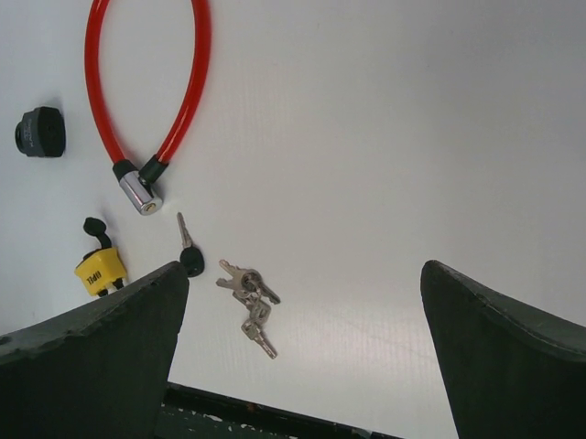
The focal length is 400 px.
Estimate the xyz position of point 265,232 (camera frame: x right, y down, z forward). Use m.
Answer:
(-0.023, 0.011, 0.334)

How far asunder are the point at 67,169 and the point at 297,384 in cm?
36.1

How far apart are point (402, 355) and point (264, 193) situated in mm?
166

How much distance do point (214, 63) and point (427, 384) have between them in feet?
1.016

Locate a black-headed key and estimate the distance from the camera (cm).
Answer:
(189, 252), 37.4 cm

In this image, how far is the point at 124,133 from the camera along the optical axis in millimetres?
412

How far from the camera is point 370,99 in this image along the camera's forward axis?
0.279 metres

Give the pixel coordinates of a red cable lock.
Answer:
(148,91)

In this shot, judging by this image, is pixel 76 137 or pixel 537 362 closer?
pixel 537 362

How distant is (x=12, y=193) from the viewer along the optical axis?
1.759 ft

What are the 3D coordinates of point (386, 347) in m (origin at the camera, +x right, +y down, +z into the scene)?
(0.070, 0.095, 0.289)

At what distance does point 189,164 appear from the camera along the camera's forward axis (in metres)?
0.370

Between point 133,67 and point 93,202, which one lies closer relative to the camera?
point 133,67

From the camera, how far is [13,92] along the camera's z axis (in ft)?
1.680

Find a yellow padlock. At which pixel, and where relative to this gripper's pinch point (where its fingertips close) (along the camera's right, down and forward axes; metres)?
(99,269), offset (-0.205, 0.034, 0.264)

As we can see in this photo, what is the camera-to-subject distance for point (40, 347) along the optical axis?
0.072 m

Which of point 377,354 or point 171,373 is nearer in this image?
point 377,354

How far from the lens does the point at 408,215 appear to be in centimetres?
27.2

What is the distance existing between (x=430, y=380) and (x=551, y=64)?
0.217 metres

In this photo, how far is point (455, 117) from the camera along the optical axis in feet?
0.824
